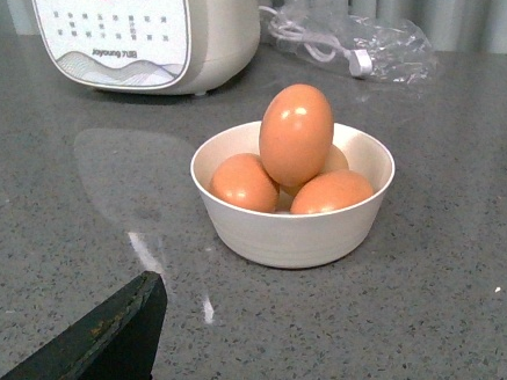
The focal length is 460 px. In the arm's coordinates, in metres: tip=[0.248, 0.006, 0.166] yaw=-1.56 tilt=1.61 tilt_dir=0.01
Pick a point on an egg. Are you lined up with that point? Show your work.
Egg: at (296, 134)
Spot straight below the gripper: below the picture
Error right in the picture ≈ -0.014 m
Error up in the picture ≈ 0.160 m
Picture right, in the arm's axes = (cos(yaw), sin(yaw)) = (cos(-1.56), sin(-1.56)) = (0.011, -1.000)
Picture up, in the arm's axes = (-sin(yaw), cos(yaw)) = (1.000, 0.011)
Move = error right × picture right + error up × picture up = -0.014 × (0.011, -1.000) + 0.160 × (1.000, 0.011) = (0.160, 0.016) m
Goal = tip + move = (0.248, 0.006) + (0.160, 0.016) = (0.408, 0.022) m
Length of the move = √(0.160² + 0.016²) = 0.161 m
Lined up (within 0.02 m)? 0.161 ≥ 0.02, so no
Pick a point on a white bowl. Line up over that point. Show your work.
White bowl: at (282, 240)
Spot straight below the gripper: below the picture
Error right in the picture ≈ -0.022 m
Error up in the picture ≈ 0.118 m
Picture right, in the arm's axes = (cos(yaw), sin(yaw)) = (cos(-1.56), sin(-1.56)) = (0.011, -1.000)
Picture up, in the arm's axes = (-sin(yaw), cos(yaw)) = (1.000, 0.011)
Move = error right × picture right + error up × picture up = -0.022 × (0.011, -1.000) + 0.118 × (1.000, 0.011) = (0.118, 0.023) m
Goal = tip + move = (0.248, 0.006) + (0.118, 0.023) = (0.366, 0.029) m
Length of the move = √(0.118² + 0.023²) = 0.120 m
Lined up already (within 0.02 m)? 0.120 ≥ 0.02, so no
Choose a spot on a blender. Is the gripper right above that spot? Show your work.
Blender: at (145, 2)
Spot straight below the gripper: below the picture
Error right in the picture ≈ -0.151 m
Error up in the picture ≈ 0.355 m
Picture right, in the arm's axes = (cos(yaw), sin(yaw)) = (cos(-1.56), sin(-1.56)) = (0.011, -1.000)
Picture up, in the arm's axes = (-sin(yaw), cos(yaw)) = (1.000, 0.011)
Move = error right × picture right + error up × picture up = -0.151 × (0.011, -1.000) + 0.355 × (1.000, 0.011) = (0.353, 0.155) m
Goal = tip + move = (0.248, 0.006) + (0.353, 0.155) = (0.601, 0.161) m
Length of the move = √(0.353² + 0.155²) = 0.386 m
Lined up (within 0.02 m)? 0.386 ≥ 0.02, so no
